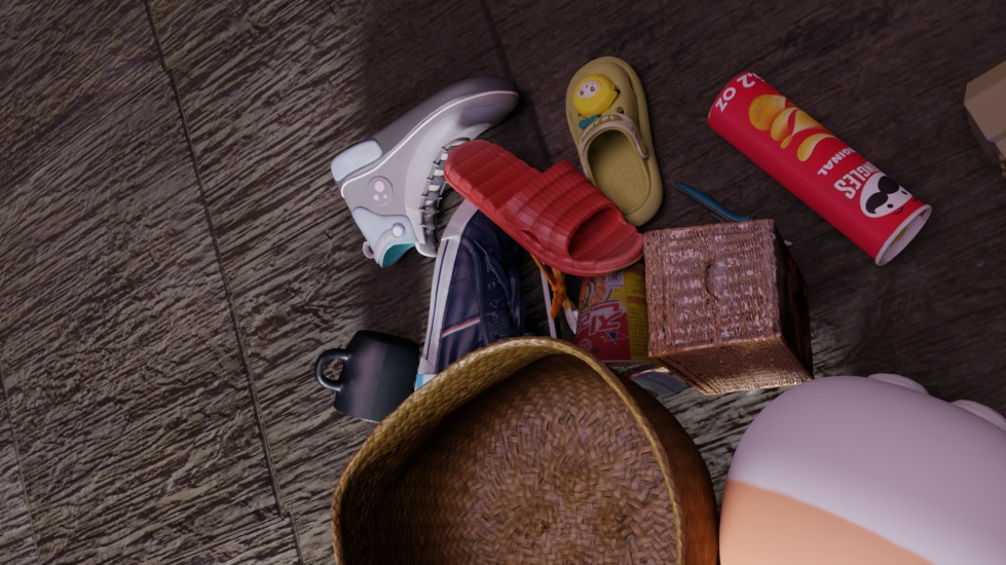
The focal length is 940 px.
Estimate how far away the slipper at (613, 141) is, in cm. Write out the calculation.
Edge pixels: (599, 57), (633, 225)
Real size parallel to the image plane ≈ 18.2 cm
Size in the image = sqrt((633 - 599)^2 + (225 - 57)^2) = 171 px
Distance from the camera = focal length * real size / size in the image = 940 * 18.2 / 171 = 100.0 cm
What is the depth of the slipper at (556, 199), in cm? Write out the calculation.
Edge pixels: (469, 141), (621, 269)
Real size parallel to the image plane ≈ 20.7 cm
Size in the image = sqrt((621 - 469)^2 + (269 - 141)^2) = 199 px
Distance from the camera = focal length * real size / size in the image = 940 * 20.7 / 199 = 97.8 cm
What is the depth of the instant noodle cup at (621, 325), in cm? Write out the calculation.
Edge pixels: (630, 266), (630, 374)
Real size parallel to the image plane ≈ 11.2 cm
Size in the image = 374 - 266 = 108 px
Distance from the camera = focal length * real size / size in the image = 940 * 11.2 / 108 = 97.5 cm
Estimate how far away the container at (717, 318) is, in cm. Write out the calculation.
Edge pixels: (727, 223), (727, 393)
Real size parallel to the image plane ≈ 15.6 cm
Size in the image = 393 - 223 = 170 px
Distance from the camera = focal length * real size / size in the image = 940 * 15.6 / 170 = 86.3 cm
